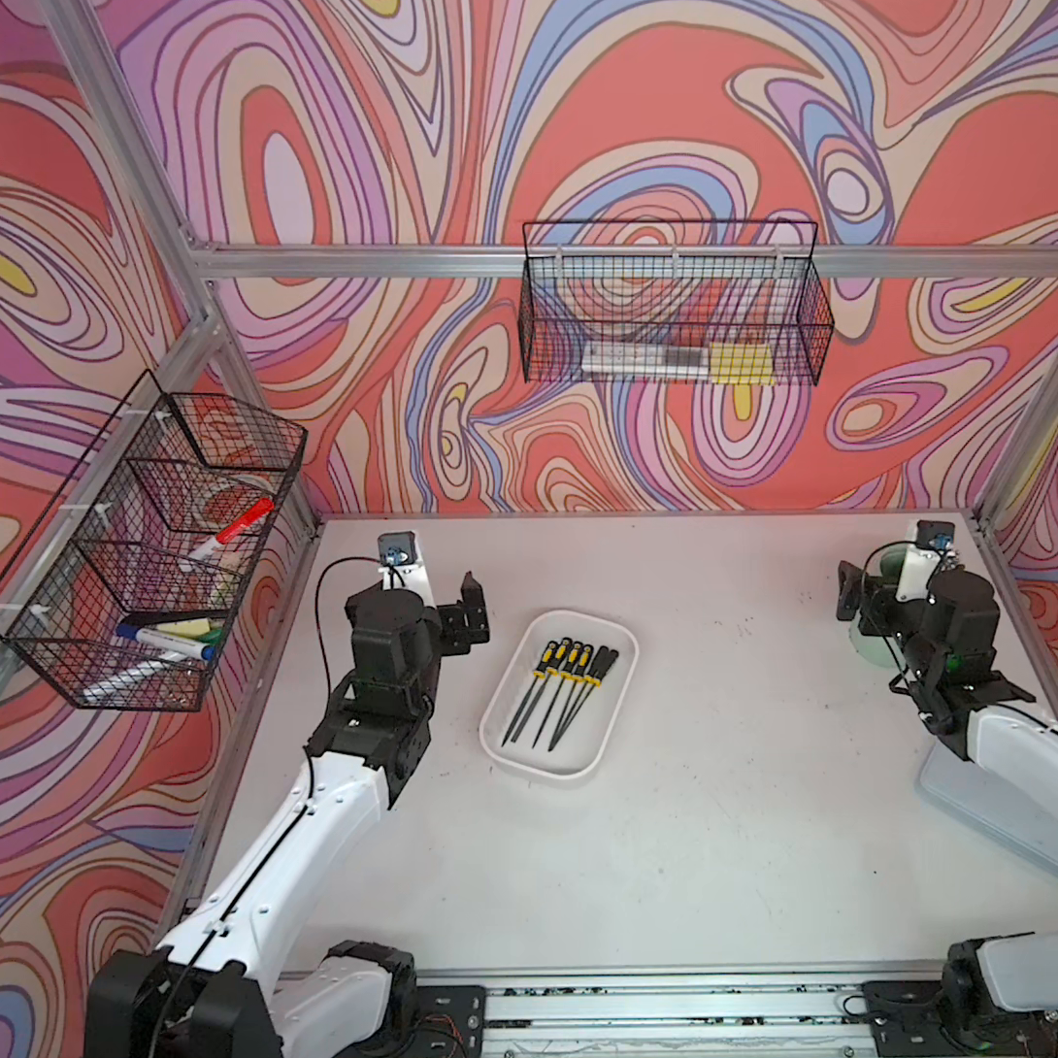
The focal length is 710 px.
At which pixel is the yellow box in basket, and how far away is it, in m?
(758, 360), 0.931 m
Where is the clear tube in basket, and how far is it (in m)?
(691, 360), 0.832 m
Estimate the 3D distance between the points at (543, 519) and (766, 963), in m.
0.77
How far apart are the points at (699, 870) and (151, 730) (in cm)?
68.4
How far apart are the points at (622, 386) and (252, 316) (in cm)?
52.6
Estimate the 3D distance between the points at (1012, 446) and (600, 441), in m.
0.67
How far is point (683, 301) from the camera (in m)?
0.98
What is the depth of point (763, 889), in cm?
84.1
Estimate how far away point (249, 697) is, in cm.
106.4
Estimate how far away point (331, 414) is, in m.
1.11
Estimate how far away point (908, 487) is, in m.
1.24
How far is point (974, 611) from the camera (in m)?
0.66
